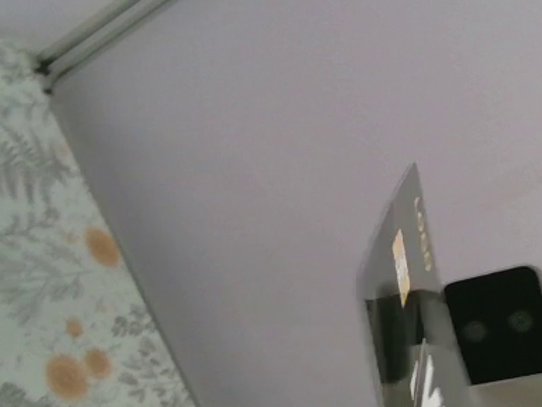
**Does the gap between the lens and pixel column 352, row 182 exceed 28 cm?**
Yes.

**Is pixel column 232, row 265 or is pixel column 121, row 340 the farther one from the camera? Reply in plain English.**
Between pixel column 121, row 340 and pixel column 232, row 265, the one that lies farther from the camera is pixel column 232, row 265.

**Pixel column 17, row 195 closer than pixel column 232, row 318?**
Yes.

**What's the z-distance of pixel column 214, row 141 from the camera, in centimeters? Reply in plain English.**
In camera coordinates, pixel column 214, row 141 has a depth of 75.8 cm.

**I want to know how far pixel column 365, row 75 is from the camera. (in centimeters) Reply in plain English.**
From the viewpoint of this photo, pixel column 365, row 75 is 69.1 cm away.

